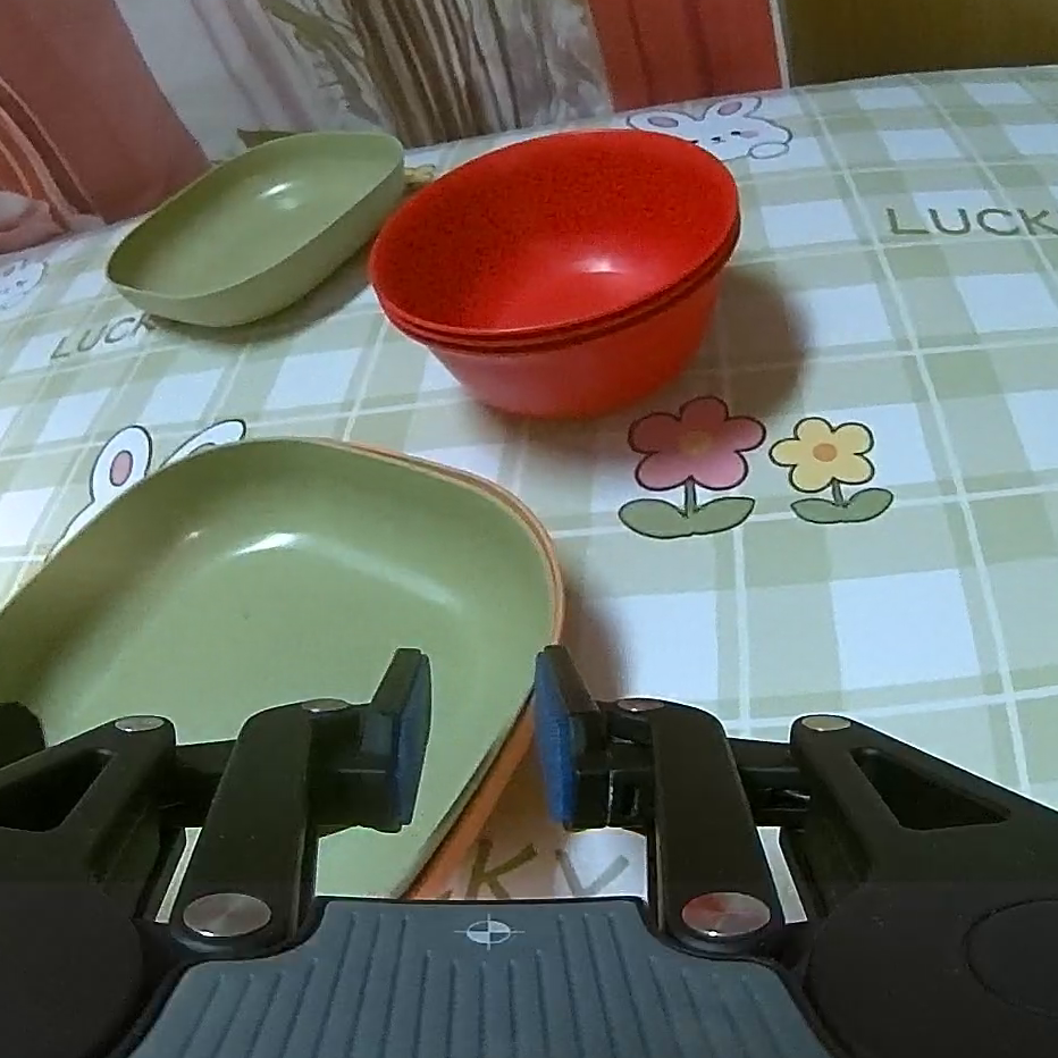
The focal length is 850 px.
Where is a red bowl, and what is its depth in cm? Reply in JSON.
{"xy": [552, 235], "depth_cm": 30.5}
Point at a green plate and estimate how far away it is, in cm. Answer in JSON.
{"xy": [262, 573], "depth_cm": 22.1}
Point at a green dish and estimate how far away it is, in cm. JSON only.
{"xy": [280, 215], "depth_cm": 43.6}
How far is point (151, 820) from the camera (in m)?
0.074
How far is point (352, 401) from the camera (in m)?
0.315
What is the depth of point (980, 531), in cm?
20.1
